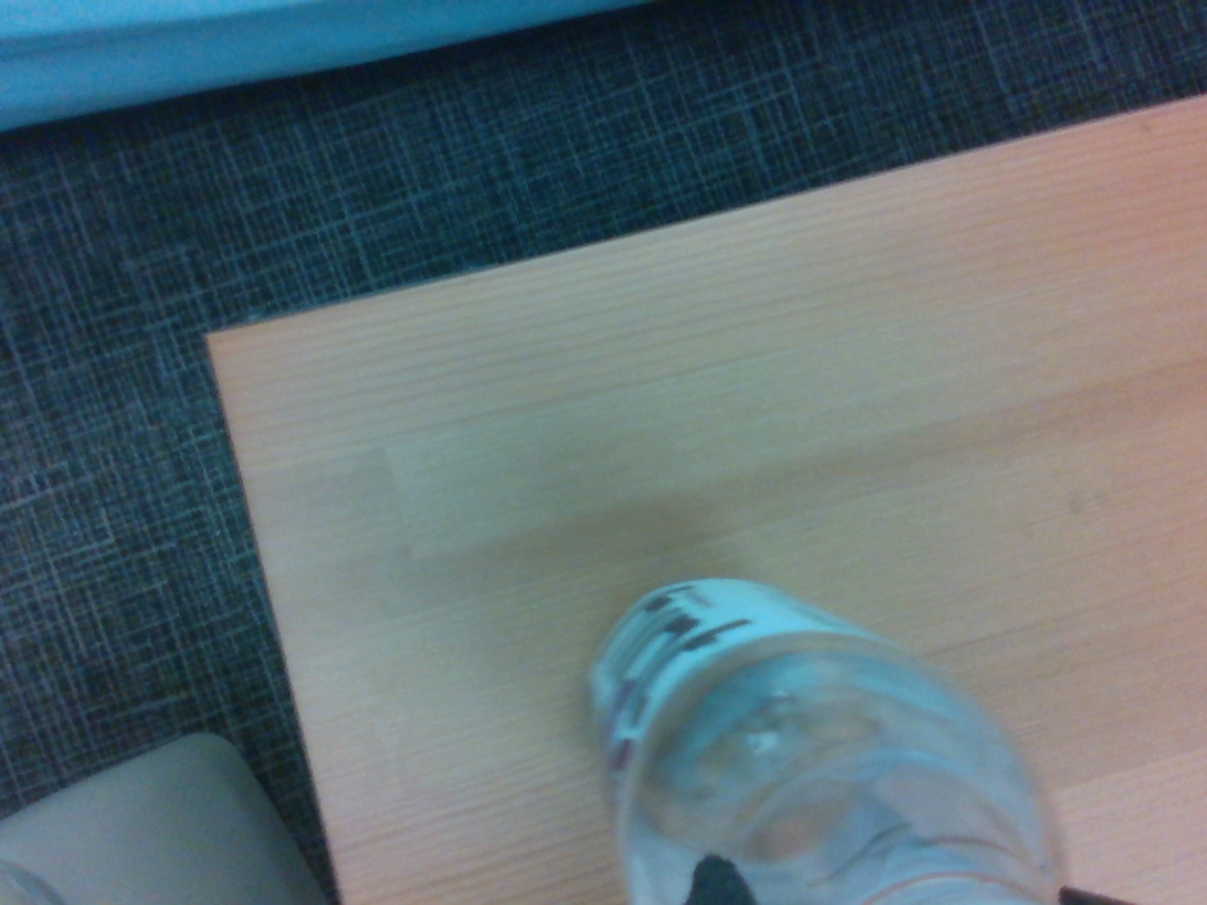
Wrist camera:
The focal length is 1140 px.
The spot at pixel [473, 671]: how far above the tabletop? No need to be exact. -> 0 mm.
